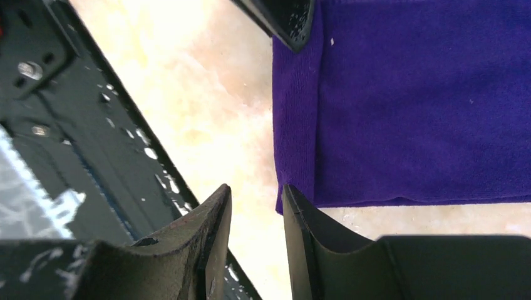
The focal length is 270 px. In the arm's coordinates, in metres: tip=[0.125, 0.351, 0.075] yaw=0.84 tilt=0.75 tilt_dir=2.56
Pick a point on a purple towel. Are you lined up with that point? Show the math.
Purple towel: pixel (402, 89)
Spot straight below the gripper: (271, 167)
Offset right in the picture ~ 0.090 m
Offset up in the picture ~ 0.059 m
Picture right, in the arm's axes = (cos(yaw), sin(yaw)) = (cos(0.84), sin(0.84)) = (0.667, 0.745)
Picture up, in the arm's axes = (-sin(yaw), cos(yaw)) = (-0.745, 0.667)
Move = offset right * picture right + offset up * picture up = 0.090 * (0.667, 0.745) + 0.059 * (-0.745, 0.667) = (0.016, 0.106) m
Target = tip + move = (0.125, 0.351) + (0.016, 0.106) = (0.141, 0.457) m
Length of the move = sqrt(0.016**2 + 0.106**2) = 0.107 m
Lined up (within 0.02 m)? 0.107 >= 0.02, so no
